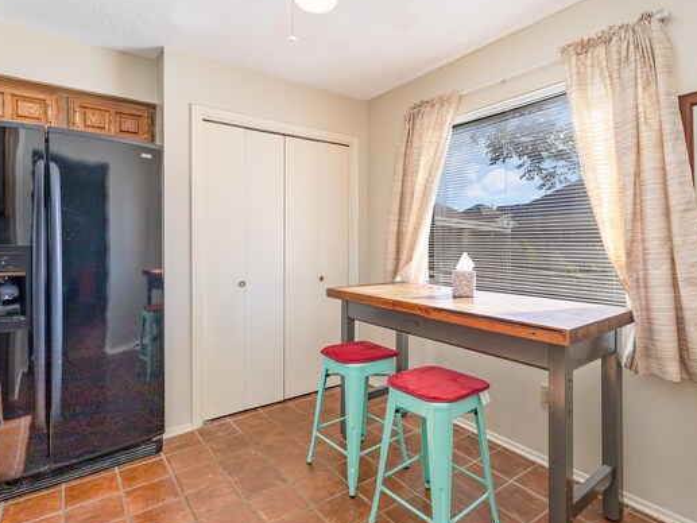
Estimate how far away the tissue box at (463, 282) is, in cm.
207.4
